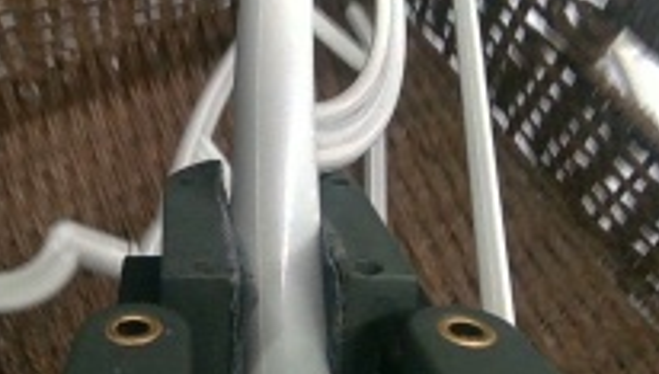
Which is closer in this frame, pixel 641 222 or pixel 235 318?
pixel 235 318

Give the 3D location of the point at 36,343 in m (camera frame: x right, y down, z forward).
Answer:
(-0.116, 0.063, 0.260)

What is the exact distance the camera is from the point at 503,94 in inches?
13.25

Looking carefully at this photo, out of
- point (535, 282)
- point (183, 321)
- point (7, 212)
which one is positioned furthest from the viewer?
point (535, 282)

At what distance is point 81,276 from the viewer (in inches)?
10.89

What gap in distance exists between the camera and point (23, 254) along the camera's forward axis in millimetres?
277

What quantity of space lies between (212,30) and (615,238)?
8.12 inches

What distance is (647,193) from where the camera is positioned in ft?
0.950

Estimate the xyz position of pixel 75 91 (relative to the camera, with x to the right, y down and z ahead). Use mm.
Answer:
(-123, -47, 320)

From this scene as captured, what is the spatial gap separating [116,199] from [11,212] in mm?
47

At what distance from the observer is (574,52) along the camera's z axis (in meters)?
0.291

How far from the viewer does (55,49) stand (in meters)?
0.313

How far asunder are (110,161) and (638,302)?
0.231 metres

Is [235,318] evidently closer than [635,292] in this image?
Yes

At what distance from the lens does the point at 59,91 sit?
0.319m

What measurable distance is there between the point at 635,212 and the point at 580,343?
0.183 feet

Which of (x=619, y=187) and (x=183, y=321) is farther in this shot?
(x=619, y=187)

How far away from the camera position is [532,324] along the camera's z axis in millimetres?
299

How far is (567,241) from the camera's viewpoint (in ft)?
1.059

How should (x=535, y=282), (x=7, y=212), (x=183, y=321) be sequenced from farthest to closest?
(x=535, y=282), (x=7, y=212), (x=183, y=321)

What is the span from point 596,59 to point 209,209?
223mm

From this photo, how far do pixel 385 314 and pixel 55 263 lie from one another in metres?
0.146

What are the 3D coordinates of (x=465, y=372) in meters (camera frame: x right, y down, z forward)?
(0.013, 0.018, 0.072)
